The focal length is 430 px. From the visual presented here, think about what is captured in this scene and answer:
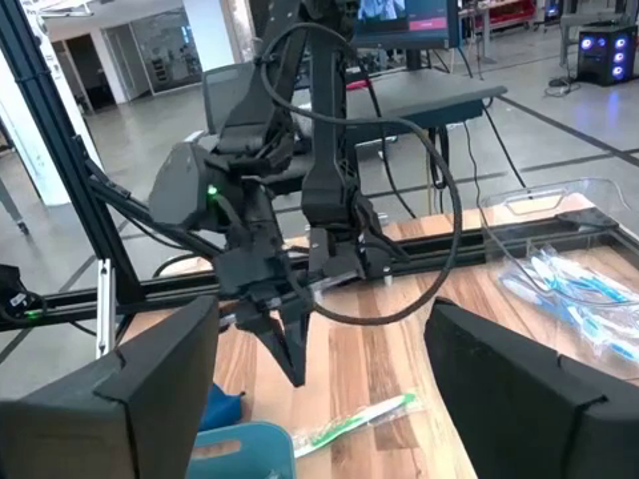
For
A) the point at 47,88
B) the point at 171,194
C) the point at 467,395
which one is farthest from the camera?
the point at 47,88

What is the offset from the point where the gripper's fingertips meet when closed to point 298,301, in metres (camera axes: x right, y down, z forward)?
(-0.021, 0.038, 0.284)

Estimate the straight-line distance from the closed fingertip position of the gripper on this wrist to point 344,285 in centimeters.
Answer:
55.7

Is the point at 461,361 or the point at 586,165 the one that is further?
the point at 586,165

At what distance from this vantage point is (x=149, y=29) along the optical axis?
4771mm

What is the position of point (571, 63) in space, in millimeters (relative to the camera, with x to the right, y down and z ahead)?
(2705, -1903, 4878)

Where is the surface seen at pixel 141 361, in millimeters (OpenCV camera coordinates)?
(-29, 20, 68)

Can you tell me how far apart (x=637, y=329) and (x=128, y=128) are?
5.14m

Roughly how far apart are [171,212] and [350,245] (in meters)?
0.34

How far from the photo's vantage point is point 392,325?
0.57 meters

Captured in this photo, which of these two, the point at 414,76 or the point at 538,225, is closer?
the point at 538,225

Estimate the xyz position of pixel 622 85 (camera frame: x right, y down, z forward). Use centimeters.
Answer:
(273.3, -139.5, 414.2)

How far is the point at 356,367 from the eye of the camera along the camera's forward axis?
0.51 meters

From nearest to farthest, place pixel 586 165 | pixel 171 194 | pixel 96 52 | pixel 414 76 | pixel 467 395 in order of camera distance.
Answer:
1. pixel 467 395
2. pixel 171 194
3. pixel 414 76
4. pixel 586 165
5. pixel 96 52

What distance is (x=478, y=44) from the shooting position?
5689 mm

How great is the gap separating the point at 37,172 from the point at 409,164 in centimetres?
326.7

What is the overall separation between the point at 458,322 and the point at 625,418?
37 mm

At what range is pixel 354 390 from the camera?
0.48 metres

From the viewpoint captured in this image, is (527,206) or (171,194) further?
(527,206)

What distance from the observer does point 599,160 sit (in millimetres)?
2879

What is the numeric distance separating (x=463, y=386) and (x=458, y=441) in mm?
371

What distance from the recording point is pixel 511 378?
0.07 metres

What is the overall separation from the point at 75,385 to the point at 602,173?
320.0 centimetres

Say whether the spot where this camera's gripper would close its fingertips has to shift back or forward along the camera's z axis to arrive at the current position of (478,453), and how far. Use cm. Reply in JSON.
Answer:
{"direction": "back", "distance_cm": 2.4}

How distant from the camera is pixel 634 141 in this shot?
304.4 centimetres

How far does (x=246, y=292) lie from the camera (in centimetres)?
39.0

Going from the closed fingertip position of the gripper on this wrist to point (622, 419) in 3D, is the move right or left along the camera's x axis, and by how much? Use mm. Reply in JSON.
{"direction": "right", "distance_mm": 36}
